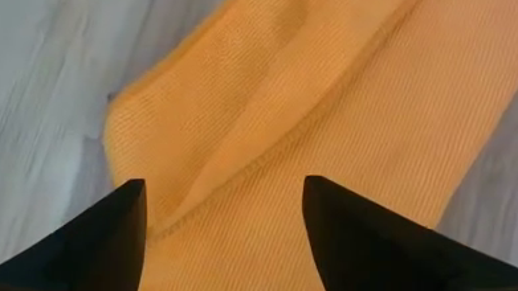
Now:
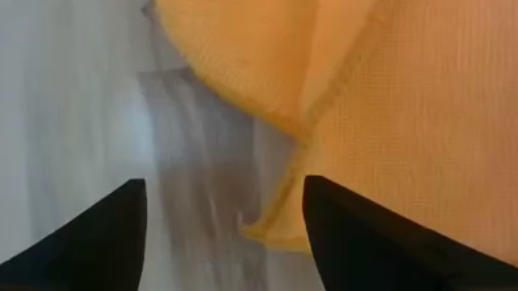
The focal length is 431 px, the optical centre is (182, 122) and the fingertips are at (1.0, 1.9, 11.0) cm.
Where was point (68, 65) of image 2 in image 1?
[39, 108]
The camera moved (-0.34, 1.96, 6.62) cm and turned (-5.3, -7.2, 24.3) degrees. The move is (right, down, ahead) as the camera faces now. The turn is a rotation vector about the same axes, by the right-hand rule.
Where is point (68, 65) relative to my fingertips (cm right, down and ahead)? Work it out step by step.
Same point in image 1: (39, 108)
Lens distortion: small
With the camera's turn undone = (39, 108) rotated by (5.3, 7.2, -24.3) degrees = (94, 117)
Parallax in y = 117 - 65 = 52 px
Pixels from centre = 117 - 122 = -5 px
Depth = (focal length * move down - pixels from centre * move ahead) / parallax = (431 * 1.96 - (-5) * 6.62) / 52 = (844.76 - (-33.1)) / 52 = 877.86 / 52 = 16.9 cm
Right of the camera = (x - centre x) * depth / focal length = (68 - 182) * 16.9 / 431 = -4.5 cm
Down from the camera = (y - centre y) * depth / focal length = (65 - 122) * 16.9 / 431 = -2.2 cm
Offset = (right, down, depth) - fingertips = (-4.5, -2.2, 16.9) - (1.0, 1.9, 11.0) = (-5.5, -4.1, 5.9) cm
Between the fingers? no
